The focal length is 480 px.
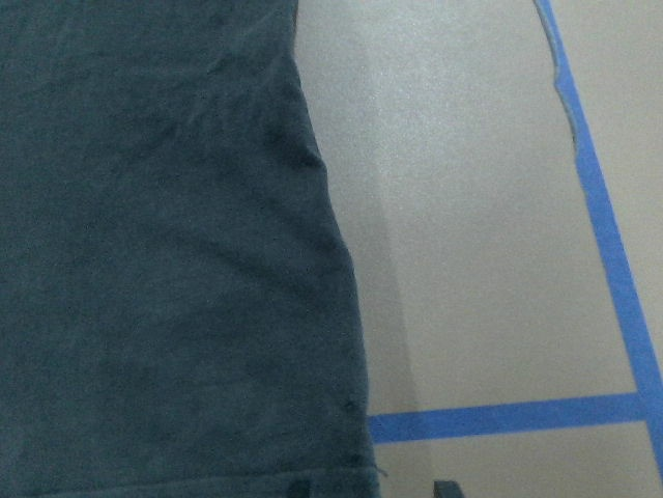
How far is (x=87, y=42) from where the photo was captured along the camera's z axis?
24.5 cm

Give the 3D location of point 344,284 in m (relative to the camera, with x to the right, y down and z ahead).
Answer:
(0.004, 0.014, 0.181)

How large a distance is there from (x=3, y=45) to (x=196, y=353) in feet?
0.66

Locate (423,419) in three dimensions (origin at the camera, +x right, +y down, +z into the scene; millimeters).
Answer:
(33, 63, 174)

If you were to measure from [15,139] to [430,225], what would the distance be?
198 mm

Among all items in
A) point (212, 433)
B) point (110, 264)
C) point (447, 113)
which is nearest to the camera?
point (212, 433)

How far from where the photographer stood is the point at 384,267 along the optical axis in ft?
0.64

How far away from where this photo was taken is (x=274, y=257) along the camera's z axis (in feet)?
0.62

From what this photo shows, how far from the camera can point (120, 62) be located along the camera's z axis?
23.8cm

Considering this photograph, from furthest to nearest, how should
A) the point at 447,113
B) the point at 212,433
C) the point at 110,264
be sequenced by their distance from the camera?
the point at 447,113, the point at 110,264, the point at 212,433

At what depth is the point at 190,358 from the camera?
0.18m

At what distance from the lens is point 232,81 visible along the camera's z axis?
22.3 centimetres

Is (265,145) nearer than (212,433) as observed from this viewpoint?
No

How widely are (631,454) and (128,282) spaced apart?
19.7 cm

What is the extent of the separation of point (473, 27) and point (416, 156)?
0.256 ft

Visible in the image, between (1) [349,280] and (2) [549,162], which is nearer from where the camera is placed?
(1) [349,280]

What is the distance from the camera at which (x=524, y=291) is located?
0.617ft

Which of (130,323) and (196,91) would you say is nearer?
(130,323)

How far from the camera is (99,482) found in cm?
16.9

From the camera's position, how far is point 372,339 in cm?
18.5

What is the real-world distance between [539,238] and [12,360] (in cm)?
21.5

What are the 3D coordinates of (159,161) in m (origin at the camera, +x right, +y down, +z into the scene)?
(-0.078, -0.039, 0.215)

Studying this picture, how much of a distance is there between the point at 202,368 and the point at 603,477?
146 mm
